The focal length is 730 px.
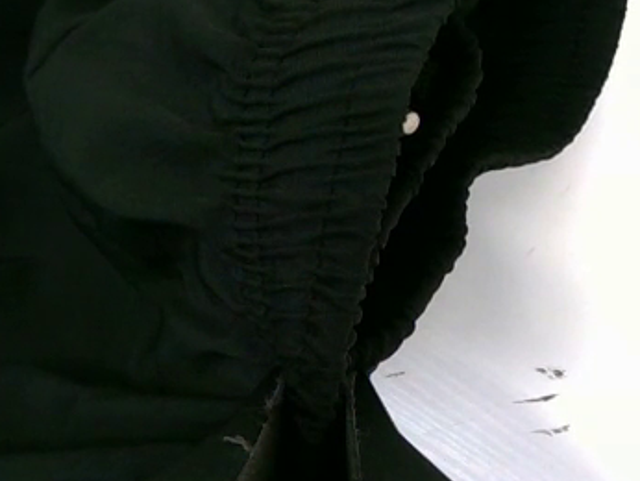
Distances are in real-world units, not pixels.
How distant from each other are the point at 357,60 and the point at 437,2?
17mm

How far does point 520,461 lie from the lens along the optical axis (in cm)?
26.9

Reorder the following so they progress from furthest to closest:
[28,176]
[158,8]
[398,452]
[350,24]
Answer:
[28,176]
[158,8]
[350,24]
[398,452]

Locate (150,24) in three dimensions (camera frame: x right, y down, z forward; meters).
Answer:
(-0.036, -0.046, 0.159)

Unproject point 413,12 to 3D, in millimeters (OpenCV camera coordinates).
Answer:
(16, -40, 129)

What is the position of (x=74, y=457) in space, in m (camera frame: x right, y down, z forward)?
(-0.071, 0.063, 0.209)

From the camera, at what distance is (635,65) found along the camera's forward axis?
26.4cm

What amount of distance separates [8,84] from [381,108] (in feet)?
0.511

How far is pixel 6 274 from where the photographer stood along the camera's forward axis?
0.231m

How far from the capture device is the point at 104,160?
16.3cm

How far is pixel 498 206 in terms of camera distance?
0.869 feet

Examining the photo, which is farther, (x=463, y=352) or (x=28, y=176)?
(x=463, y=352)

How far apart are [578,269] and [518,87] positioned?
0.096 meters

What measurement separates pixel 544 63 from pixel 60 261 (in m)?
0.155

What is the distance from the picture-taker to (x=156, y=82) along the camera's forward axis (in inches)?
6.15

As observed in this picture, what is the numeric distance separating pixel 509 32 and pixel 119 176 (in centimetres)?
10.5

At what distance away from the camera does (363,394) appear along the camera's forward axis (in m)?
0.123

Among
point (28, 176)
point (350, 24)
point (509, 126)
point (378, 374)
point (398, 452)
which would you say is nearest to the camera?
point (398, 452)

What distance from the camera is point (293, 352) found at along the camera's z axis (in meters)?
0.134

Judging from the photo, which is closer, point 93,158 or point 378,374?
point 93,158

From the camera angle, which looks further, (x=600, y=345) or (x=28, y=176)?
(x=600, y=345)

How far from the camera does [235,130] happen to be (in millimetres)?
140

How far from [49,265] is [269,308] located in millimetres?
120
